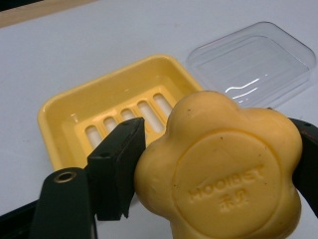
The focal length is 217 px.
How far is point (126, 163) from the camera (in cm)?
7.4
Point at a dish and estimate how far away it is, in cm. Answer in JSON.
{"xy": [71, 109], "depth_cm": 19.1}
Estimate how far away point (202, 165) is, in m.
0.07
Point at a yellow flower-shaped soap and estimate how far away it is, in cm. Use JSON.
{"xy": [220, 179], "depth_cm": 6.9}
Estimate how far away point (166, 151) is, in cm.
7.2
